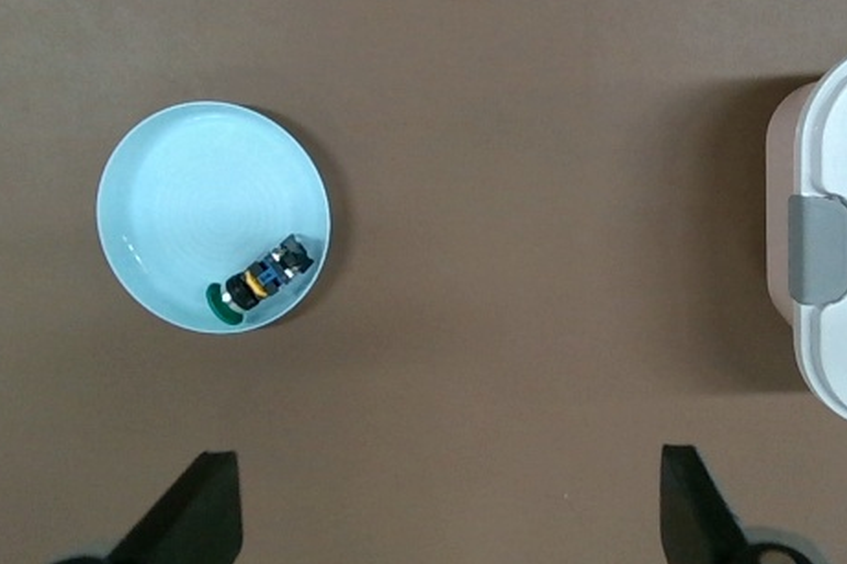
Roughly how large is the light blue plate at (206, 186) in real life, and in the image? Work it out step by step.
Real size ≈ 18.4 cm
Edge pixels: (98, 217), (329, 217)
Size in the image = 329 - 98 = 231 px
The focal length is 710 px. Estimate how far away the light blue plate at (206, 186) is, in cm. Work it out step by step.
Depth = focal length · real size / size in the image = 710 · 18.4 / 231 = 56.6 cm
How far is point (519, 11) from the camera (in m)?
0.549
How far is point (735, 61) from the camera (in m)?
0.551
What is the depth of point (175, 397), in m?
0.594
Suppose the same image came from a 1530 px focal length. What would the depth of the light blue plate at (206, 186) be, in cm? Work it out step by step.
Depth = focal length · real size / size in the image = 1530 · 18.4 / 231 = 121.9 cm
